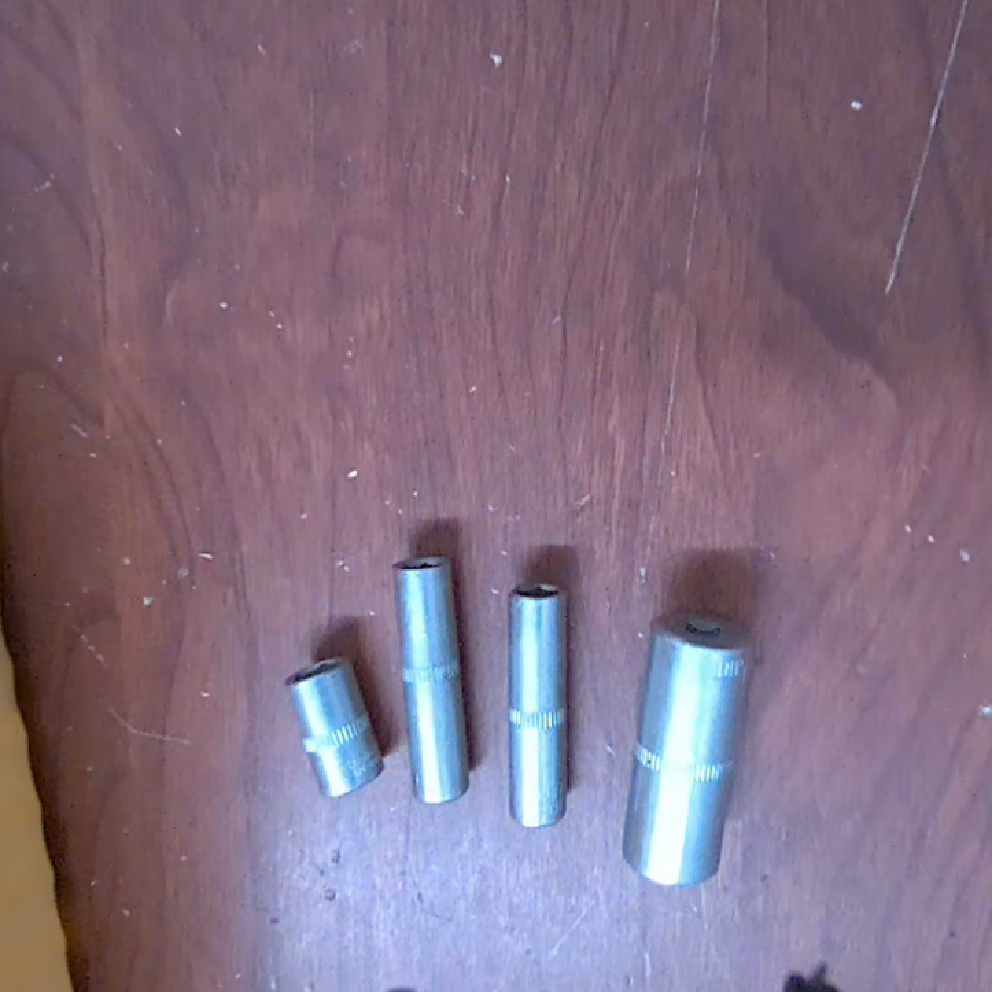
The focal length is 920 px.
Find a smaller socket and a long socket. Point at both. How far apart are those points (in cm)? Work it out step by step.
Smaller socket: at (327, 688), depth: about 18.6 cm
Long socket: at (437, 716), depth: about 18.6 cm
Gap across the image: about 2.3 cm
Depth gap = 18.6 - 18.6 = 0.0 cm
Straight-line distance = sqrt(gap across the image^2 + depth gap^2) = sqrt(2.3^2 + 0.0^2) = 2.3 cm
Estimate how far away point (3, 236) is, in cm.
19.3
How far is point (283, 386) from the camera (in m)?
0.19
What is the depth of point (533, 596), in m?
0.18
